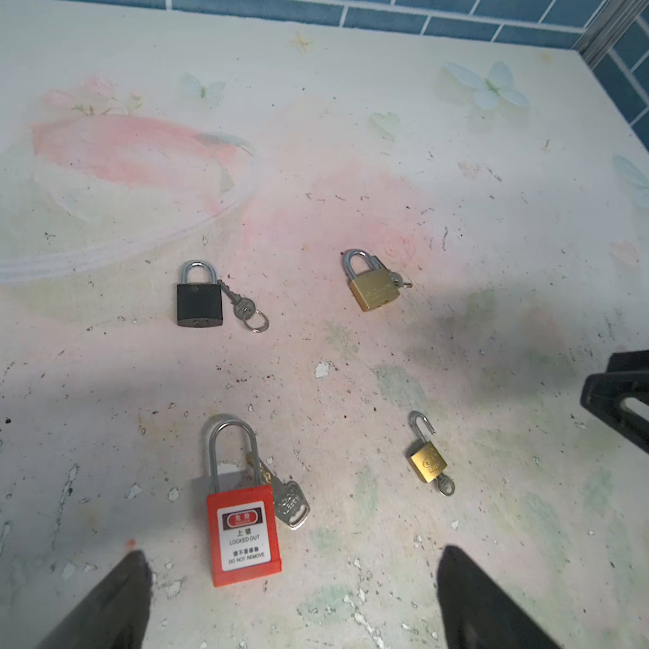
Input: From the camera's view, which side of the silver key at <291, 503> should I push, right or left, to slide it toward the brass padlock at <429, 463>?
Output: left
Input: A gripper heading camera-left to come level with the brass padlock at <429, 463> halts here. Which error is this, overshot or stopped short?
Output: overshot
Input: To push the black padlock at <198, 296> toward the gripper, which side of it should your hand go on, right or left, as seen from the camera?
Output: left
Input: Sweeping a ruler's edge bottom-to-top across the picture, which object does it meet first, the black padlock at <198, 296> or the brass padlock at <429, 463>?
Output: the brass padlock
Input: Which half of the photo, right or left, would you crop off to get rid of the black padlock at <198, 296>?
Output: left
